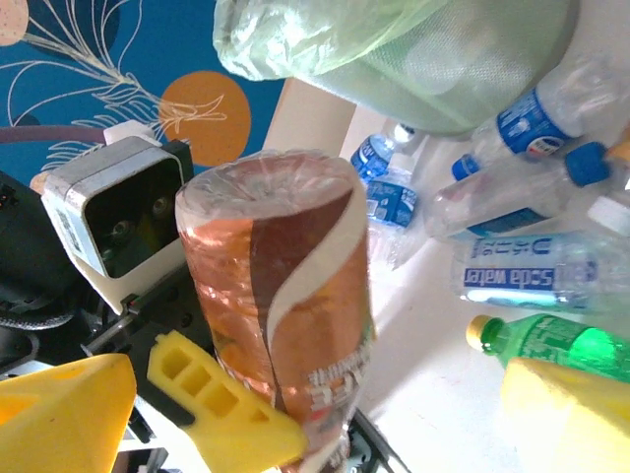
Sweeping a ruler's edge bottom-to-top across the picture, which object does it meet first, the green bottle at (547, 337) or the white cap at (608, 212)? the green bottle
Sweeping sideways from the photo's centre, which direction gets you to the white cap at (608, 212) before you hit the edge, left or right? right
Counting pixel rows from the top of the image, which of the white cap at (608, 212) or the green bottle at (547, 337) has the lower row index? the white cap
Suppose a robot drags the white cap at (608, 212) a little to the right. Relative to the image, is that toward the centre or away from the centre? away from the centre
